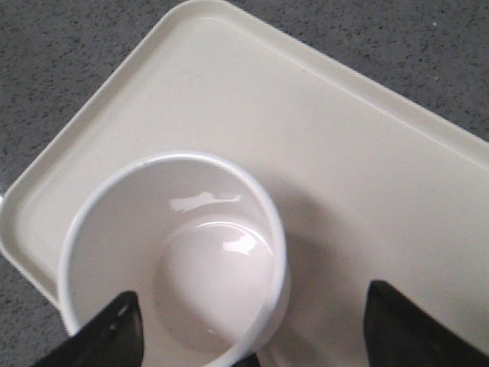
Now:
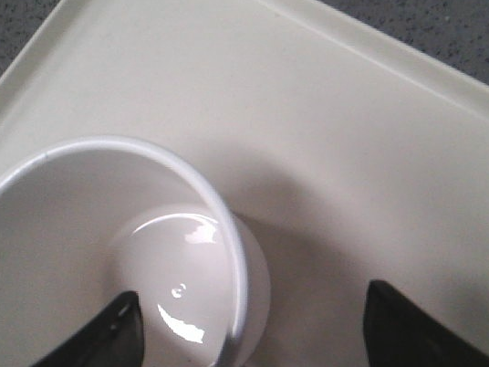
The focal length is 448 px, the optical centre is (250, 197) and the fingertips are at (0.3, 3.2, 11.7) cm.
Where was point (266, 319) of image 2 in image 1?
[286, 310]
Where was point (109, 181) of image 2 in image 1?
[180, 185]
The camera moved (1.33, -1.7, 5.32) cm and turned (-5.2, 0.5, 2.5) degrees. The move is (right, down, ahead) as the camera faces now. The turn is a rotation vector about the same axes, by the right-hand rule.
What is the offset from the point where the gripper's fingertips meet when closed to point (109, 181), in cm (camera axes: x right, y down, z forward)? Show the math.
Same point in image 1: (180, 185)
Lens distortion: small
Without the rotation = (180, 185) rotated by (5.2, -0.5, -2.5) degrees = (174, 147)
Shift in x = 174 - 109 = 65 px
Pixels from centre = 174 - 250 = -76 px
Depth = (focal length * move right - pixels from centre * move ahead) / shift = (448 * 1.33 - (-76) * 5.32) / 65 = (595.84 - (-404.32)) / 65 = 1000.16 / 65 = 15.4 cm
Right of the camera = (x - centre x) * depth / focal length = (109 - 250) * 15.4 / 448 = -4.8 cm
Down from the camera = (y - centre y) * depth / focal length = (181 - 197) * 15.4 / 448 = -0.6 cm
Offset = (right, down, depth) - fingertips = (-4.8, -0.6, 15.4) - (0.3, 3.2, 11.7) = (-5.1, -3.8, 3.7) cm
Between the fingers? no
